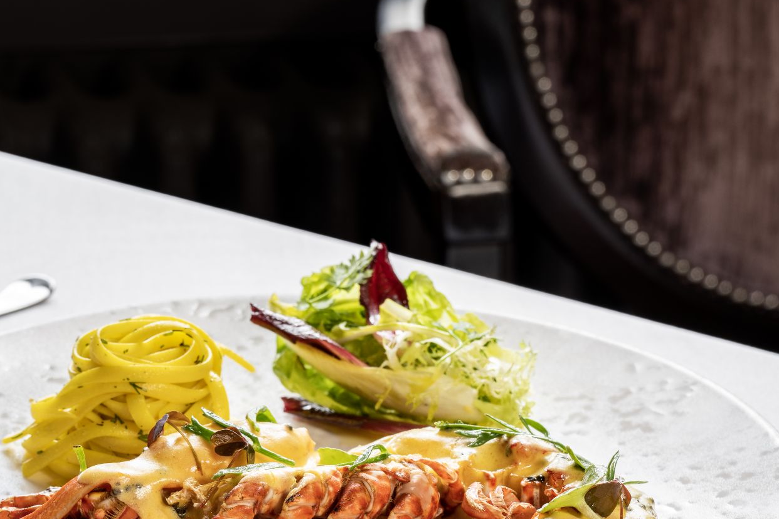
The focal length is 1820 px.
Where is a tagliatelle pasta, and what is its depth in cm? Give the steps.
Location: (123, 391)
Opposite edges: (26, 452), (212, 338)
Size in pixels = √((212 − 26)² + (452 − 338)²) = 218 px
Actual size ≈ 7.4 cm
Depth = focal length × actual size ÷ size in pixels = 1820 × 7.4 ÷ 218 = 61.8 cm
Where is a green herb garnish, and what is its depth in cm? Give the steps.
Location: (512, 431)
Opposite edges: (435, 422), (592, 462)
Size in pixels = √((592 − 435)² + (462 − 422)²) = 162 px
Actual size ≈ 4.9 cm
Depth = focal length × actual size ÷ size in pixels = 1820 × 4.9 ÷ 162 = 55.0 cm
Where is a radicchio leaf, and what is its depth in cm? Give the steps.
Location: (343, 418)
Opposite edges: (282, 405), (423, 425)
Size in pixels = √((423 − 282)² + (425 − 405)²) = 142 px
Actual size ≈ 5.2 cm
Depth = focal length × actual size ÷ size in pixels = 1820 × 5.2 ÷ 142 = 66.6 cm
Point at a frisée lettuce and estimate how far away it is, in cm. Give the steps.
Location: (394, 347)
Opposite edges: (253, 310), (527, 388)
Size in pixels = √((527 − 253)² + (388 − 310)²) = 285 px
Actual size ≈ 10.5 cm
Depth = focal length × actual size ÷ size in pixels = 1820 × 10.5 ÷ 285 = 67.1 cm
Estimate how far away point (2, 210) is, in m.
0.876
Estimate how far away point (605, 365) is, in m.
0.656
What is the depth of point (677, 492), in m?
0.562
